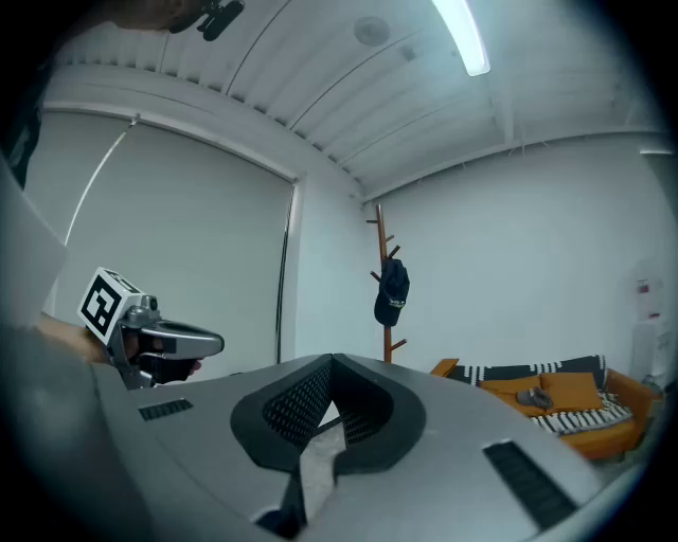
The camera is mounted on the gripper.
the spot at column 431, row 166 observed depth: 143 centimetres.
depth at the stand at pixel column 382, row 249: 72 centimetres.
the spot at column 267, row 276 depth (from camera): 132 centimetres.
nearer to lens (the spot at column 251, row 198 / the cap at pixel column 392, row 294): The cap at pixel column 392, row 294.
